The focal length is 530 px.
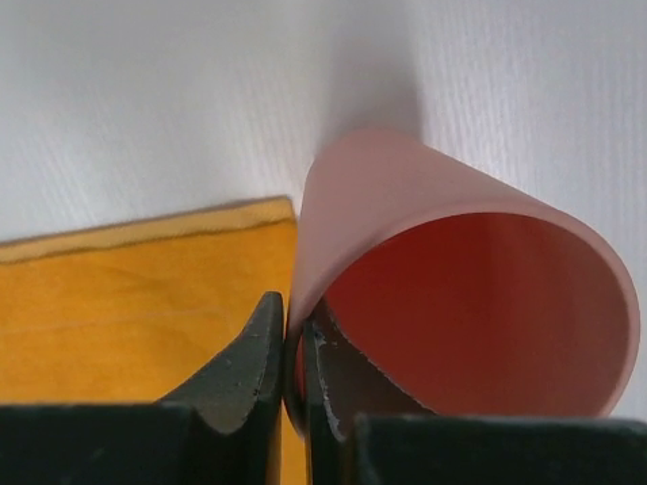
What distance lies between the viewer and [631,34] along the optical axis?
22.5 centimetres

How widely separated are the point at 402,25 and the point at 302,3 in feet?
0.14

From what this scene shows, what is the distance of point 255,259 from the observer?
0.908 ft

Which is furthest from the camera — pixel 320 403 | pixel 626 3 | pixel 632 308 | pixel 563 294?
pixel 626 3

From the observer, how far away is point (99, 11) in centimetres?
22.8

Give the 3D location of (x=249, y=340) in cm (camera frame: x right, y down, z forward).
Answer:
(-1.4, 1.9, 10.4)

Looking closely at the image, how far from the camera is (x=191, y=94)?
9.55 inches

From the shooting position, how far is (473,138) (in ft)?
0.81

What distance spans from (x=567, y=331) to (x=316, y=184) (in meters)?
0.11

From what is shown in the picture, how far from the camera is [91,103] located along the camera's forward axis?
0.25m

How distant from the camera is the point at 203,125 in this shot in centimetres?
24.9

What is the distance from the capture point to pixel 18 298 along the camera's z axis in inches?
11.60

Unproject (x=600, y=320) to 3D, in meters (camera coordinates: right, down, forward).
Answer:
(0.075, 0.021, 0.145)

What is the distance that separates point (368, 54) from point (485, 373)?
0.466 ft

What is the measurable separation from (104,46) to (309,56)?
0.09m

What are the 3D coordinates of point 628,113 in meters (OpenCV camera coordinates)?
(0.138, -0.059, 0.240)

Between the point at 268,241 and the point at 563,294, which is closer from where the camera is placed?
the point at 563,294

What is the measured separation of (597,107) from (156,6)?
202mm

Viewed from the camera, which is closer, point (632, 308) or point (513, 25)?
point (632, 308)

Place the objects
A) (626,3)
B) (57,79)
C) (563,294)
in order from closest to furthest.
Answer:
(563,294) → (626,3) → (57,79)

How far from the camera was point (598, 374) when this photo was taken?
14.3cm

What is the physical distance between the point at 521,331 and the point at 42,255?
9.56 inches

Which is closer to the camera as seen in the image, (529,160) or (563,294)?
(563,294)
